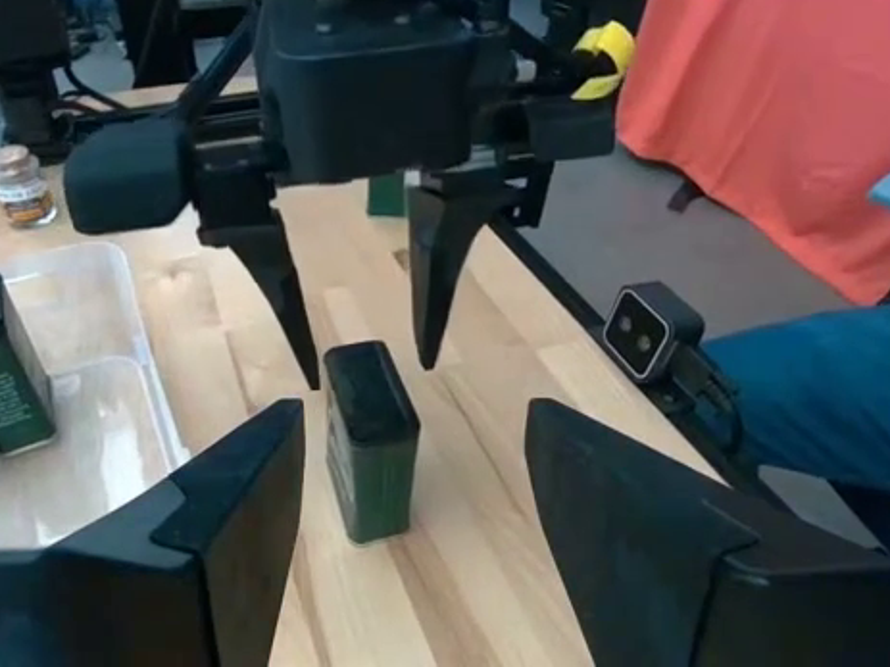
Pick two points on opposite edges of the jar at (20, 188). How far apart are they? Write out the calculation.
Physical span ≈ 6.7 cm
Endpoints: (2, 147), (37, 226)
Span in the image = sqrt((37 - 2)^2 + (226 - 147)^2) = 86 px
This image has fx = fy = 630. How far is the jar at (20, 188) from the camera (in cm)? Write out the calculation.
Distance = focal length * physical span / span in the image = 630 * 6.7 / 86 = 49.1 cm
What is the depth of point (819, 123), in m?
1.807
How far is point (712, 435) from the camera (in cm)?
35.2
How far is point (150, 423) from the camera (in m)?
0.361
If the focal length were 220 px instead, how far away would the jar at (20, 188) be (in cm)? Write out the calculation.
Distance = focal length * physical span / span in the image = 220 * 6.7 / 86 = 17.1 cm
